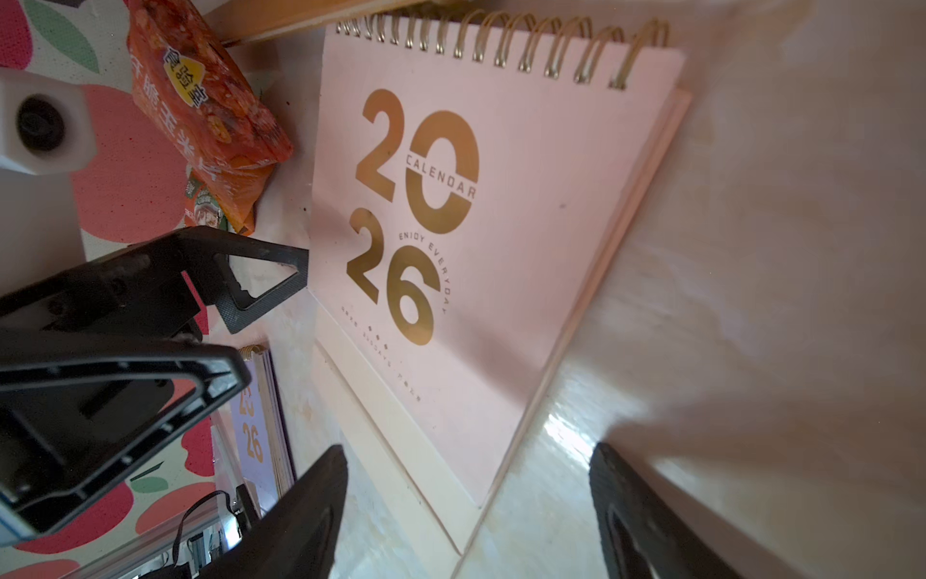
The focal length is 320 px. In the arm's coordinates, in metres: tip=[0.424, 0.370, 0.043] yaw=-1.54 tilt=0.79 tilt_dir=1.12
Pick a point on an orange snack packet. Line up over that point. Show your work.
Orange snack packet: pixel (191, 89)
Spot straight below the gripper: (510, 430)
Gap right in the picture ≈ -0.201 m
Gap up in the picture ≈ 0.142 m
Picture right, in the arm's axes = (cos(yaw), sin(yaw)) = (cos(-1.54), sin(-1.54)) = (0.031, -1.000)
Picture up, in the arm's axes = (-sin(yaw), cos(yaw)) = (1.000, 0.031)
Move = gap right · picture right + gap up · picture up = -0.201 · (0.031, -1.000) + 0.142 · (1.000, 0.031) = (0.136, 0.205) m
Target = tip + move = (0.424, 0.370) + (0.136, 0.205) = (0.560, 0.575) m
Distance to move = √(0.136² + 0.205²) = 0.246 m
Lined up before moving (within 0.02 m)? 0.246 ≥ 0.02, so no
